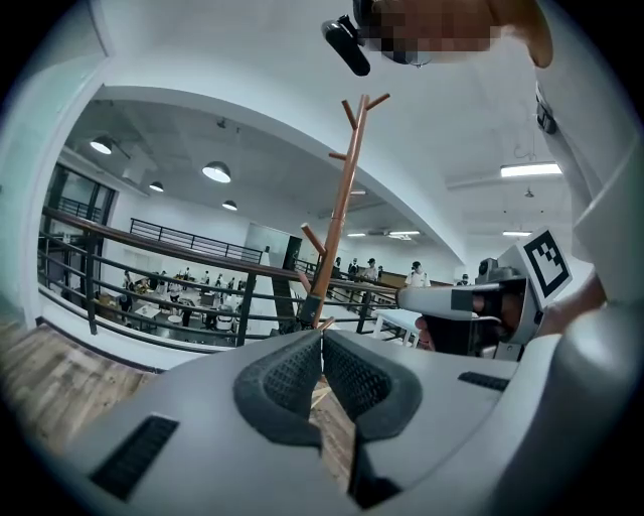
Query: How far into the scene is the pole at [337, 212], counting from the camera? [feet]
Result: 1.2 feet.
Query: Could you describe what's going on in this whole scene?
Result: A wide fisheye view looks past a gripper toward a wooden stand with short pegs, which looks like a coat rack, beside a dark metal railing. Beyond the railing is a large white indoor space with hanging lamps, where many people can be seen on a lower level and others farther back. On the right, a hand is near another device carrying a black-and-white square marker.
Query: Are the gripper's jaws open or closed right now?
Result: The jaws look closed or nearly closed, with their tips meeting.
Query: how much behind the surface at [429, 308] is the surface at [409, 142]
[feet]
Result: 6.0 feet.
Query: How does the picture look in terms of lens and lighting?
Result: It's a brightly lit fisheye image with curved distortion and dark corners.
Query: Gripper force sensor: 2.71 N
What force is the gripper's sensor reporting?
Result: 2.71 N
Query: If I drew a straight line from the pole at [337, 212] to the surface at [413, 203], how long would it be? [feet]
Result: 8.0 feet.
